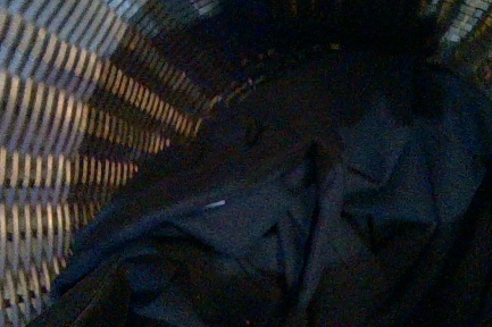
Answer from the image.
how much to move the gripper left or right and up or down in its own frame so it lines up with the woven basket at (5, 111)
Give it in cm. It's 16.1 cm to the left and 3.7 cm down in the gripper's frame.
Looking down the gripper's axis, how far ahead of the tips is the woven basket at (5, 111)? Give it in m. Something like 0.167 m.
